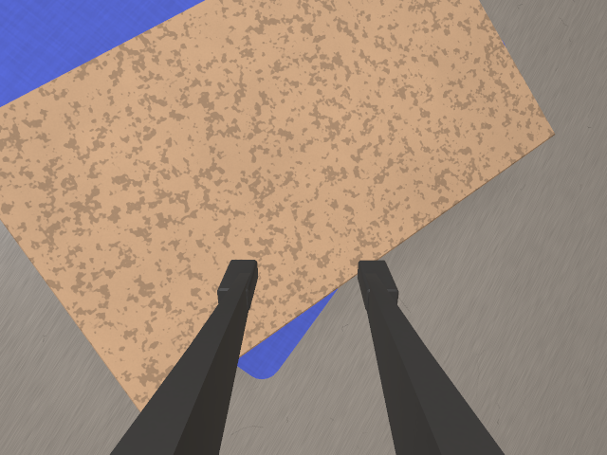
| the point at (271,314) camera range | 16.1 centimeters. |
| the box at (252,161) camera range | 16.1 centimeters. |
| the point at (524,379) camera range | 23.6 centimeters. |
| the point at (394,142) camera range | 17.3 centimeters. |
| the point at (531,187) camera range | 23.9 centimeters. |
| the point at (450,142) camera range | 17.8 centimeters. |
